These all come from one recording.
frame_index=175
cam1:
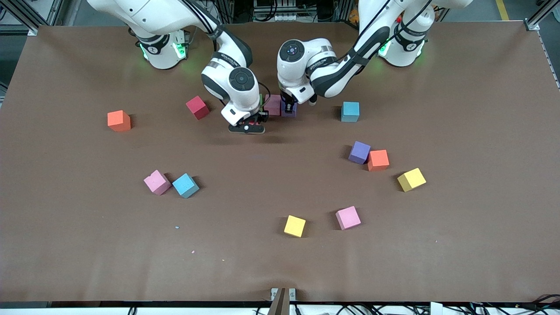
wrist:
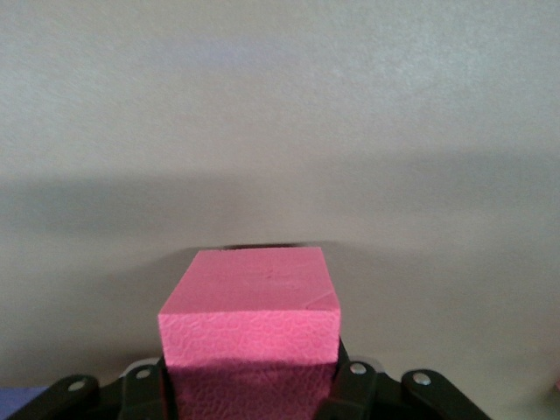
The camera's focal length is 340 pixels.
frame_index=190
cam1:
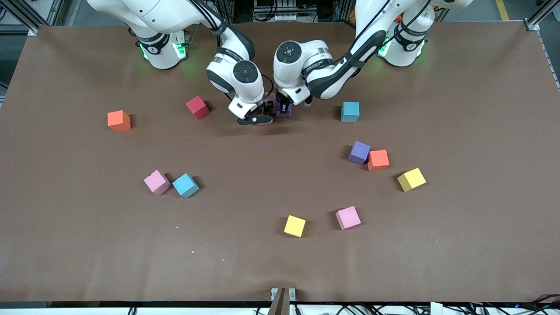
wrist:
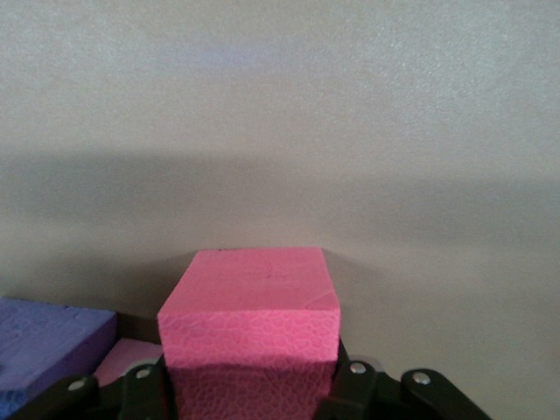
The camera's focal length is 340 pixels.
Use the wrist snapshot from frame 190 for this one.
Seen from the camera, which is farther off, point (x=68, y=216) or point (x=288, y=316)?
The more distant is point (x=68, y=216).

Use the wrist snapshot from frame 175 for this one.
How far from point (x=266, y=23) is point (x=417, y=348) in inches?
About 7.8 in apart.

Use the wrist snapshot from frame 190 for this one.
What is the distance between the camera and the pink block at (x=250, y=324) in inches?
Around 4.2 in.

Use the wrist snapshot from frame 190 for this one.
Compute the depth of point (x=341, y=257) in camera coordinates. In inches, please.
About 6.5 in from the camera.

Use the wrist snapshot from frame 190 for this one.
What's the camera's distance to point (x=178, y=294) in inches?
4.6 in, roughly.

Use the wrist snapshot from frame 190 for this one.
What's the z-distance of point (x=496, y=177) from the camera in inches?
Around 6.1 in.

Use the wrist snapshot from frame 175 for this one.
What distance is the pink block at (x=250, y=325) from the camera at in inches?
That's 4.2 in.

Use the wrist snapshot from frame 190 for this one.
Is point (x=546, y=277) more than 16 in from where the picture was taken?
no

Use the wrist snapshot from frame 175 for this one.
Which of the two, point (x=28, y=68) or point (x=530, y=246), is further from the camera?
Point (x=530, y=246), I'd say.

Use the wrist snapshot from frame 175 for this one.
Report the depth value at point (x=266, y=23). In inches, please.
The camera is 6.1 in from point (x=266, y=23).

